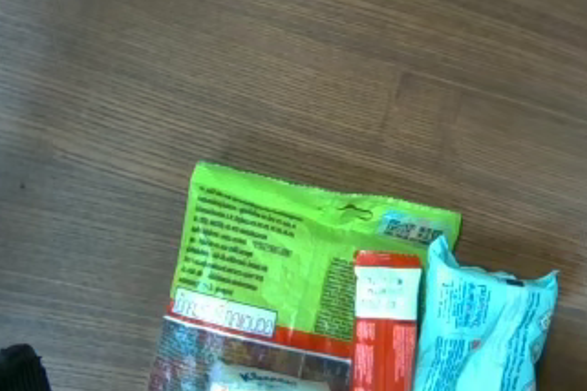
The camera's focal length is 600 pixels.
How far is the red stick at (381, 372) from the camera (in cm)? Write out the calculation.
Physical span: about 2.9 cm
Edges: (352, 372), (412, 374)
Span in the image = sqrt((412 - 352)^2 + (374 - 372)^2) = 60 px
Distance = focal length * physical span / span in the image = 600 * 2.9 / 60 = 29.0 cm
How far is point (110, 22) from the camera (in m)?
0.298
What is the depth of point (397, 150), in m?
0.326
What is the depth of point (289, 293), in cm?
28.3
